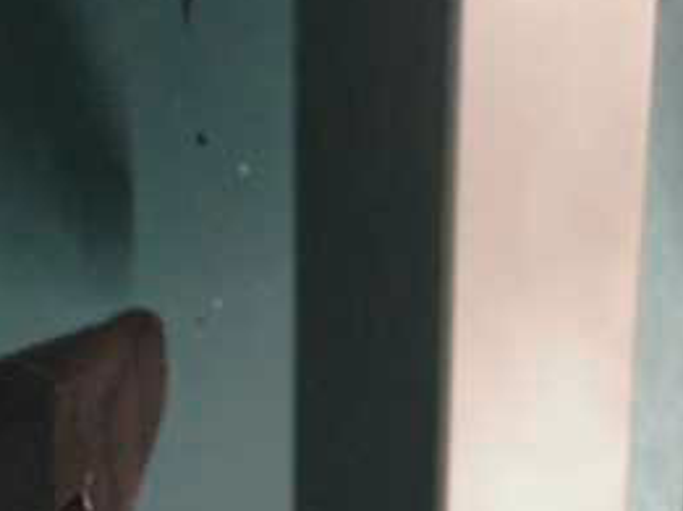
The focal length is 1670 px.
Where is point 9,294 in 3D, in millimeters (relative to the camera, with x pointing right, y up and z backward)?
(-33, -4, -168)

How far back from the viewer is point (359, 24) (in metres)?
0.159

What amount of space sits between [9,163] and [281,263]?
28 millimetres

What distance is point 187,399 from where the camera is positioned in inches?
6.43

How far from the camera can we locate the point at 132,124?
16.3 cm

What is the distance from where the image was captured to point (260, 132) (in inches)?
6.41

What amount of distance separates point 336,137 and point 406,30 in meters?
0.013

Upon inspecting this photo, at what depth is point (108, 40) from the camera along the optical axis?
0.161 meters

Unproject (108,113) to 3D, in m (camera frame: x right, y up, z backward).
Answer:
(-0.022, 0.014, -0.163)

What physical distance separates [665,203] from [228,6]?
0.047 metres

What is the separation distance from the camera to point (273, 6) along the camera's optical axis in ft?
0.523

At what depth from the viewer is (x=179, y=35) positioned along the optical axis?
0.161m

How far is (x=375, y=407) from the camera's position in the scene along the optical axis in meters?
0.162

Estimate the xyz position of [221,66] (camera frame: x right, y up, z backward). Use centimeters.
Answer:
(-1.2, 1.8, -16.1)

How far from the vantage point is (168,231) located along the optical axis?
164 millimetres
